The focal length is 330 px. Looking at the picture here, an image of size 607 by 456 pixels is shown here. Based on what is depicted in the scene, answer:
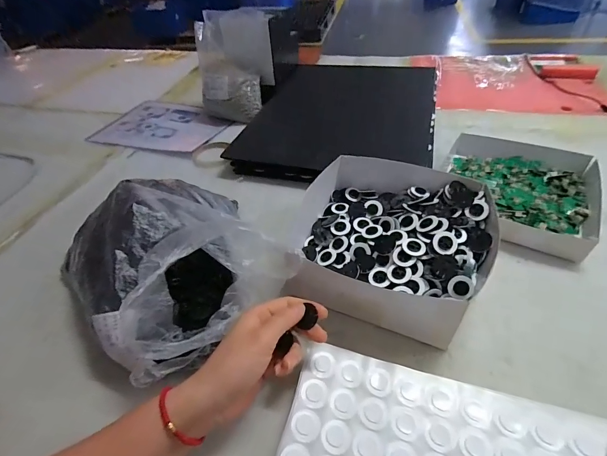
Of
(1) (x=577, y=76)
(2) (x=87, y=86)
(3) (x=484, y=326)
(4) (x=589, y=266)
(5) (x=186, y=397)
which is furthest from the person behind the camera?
(2) (x=87, y=86)

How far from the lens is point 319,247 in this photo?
442 millimetres

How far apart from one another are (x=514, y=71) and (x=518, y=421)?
0.865 metres

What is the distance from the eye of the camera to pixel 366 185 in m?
0.509

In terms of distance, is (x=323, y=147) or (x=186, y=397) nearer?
(x=186, y=397)

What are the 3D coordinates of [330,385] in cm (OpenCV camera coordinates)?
(2.7, 15.7, 32.9)

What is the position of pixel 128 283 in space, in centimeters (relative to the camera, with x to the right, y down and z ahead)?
(-18.3, 5.8, 34.6)

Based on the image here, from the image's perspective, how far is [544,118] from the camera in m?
0.669

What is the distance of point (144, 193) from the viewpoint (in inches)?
15.43

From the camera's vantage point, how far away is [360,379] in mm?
333

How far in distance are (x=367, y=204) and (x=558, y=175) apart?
330 millimetres

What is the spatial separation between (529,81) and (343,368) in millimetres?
832

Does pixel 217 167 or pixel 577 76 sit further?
pixel 577 76

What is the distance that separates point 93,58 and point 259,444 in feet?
4.028

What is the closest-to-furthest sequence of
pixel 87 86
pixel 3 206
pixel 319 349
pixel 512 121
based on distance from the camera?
1. pixel 319 349
2. pixel 3 206
3. pixel 512 121
4. pixel 87 86

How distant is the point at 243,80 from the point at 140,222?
0.484 m

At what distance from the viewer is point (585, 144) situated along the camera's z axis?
59.1cm

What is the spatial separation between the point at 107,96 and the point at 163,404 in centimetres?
113.4

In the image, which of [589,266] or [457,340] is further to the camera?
[589,266]

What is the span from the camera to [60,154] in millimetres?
981

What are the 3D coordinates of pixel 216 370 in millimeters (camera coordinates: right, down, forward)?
(-75, 122, 284)

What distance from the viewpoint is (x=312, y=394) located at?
32.2cm

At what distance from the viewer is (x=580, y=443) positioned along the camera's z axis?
0.281 meters
